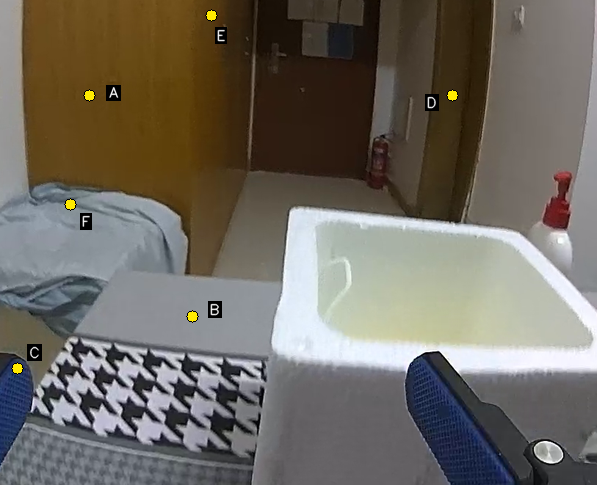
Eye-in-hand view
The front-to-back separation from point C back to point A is 1.18 meters.
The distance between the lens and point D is 2.68 meters.
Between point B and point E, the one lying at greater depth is point E.
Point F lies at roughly 1.31 meters from the camera.
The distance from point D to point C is 2.97 meters.
